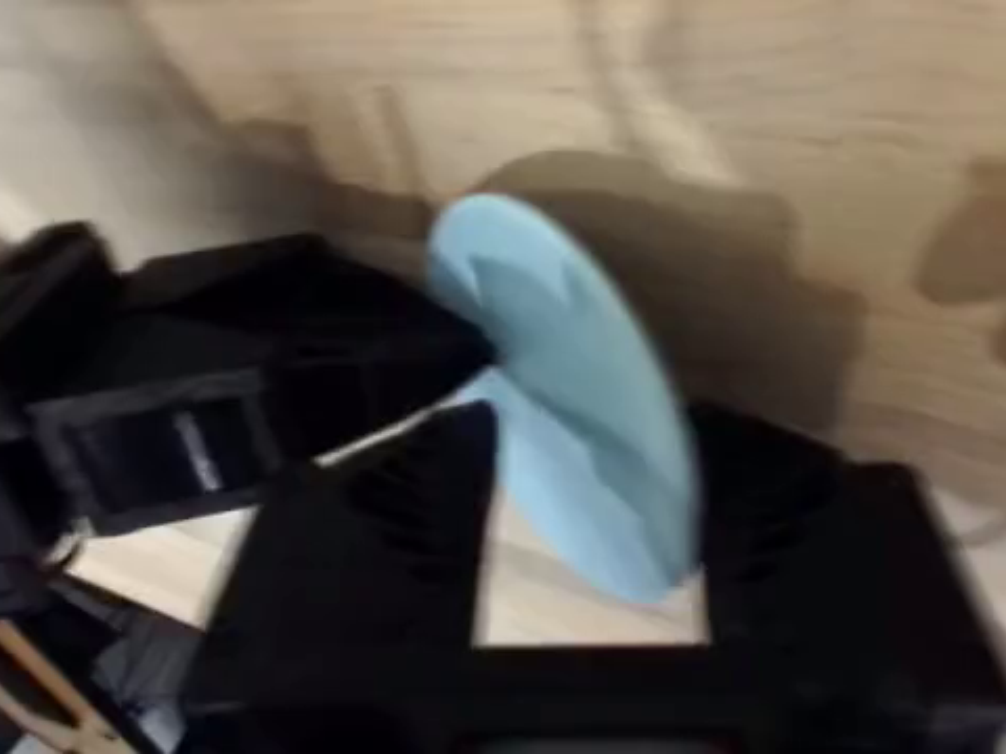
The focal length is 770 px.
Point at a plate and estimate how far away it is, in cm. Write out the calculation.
Pixel: (573, 398)
Edges: (444, 209), (685, 579)
Size in the image = √((685 − 444)² + (579 − 209)²) = 442 px
Actual size ≈ 10.8 cm
Distance = focal length × actual size ÷ size in the image = 770 × 10.8 ÷ 442 = 18.8 cm
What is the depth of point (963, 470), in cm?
19.2
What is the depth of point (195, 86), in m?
0.223
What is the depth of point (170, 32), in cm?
21.5
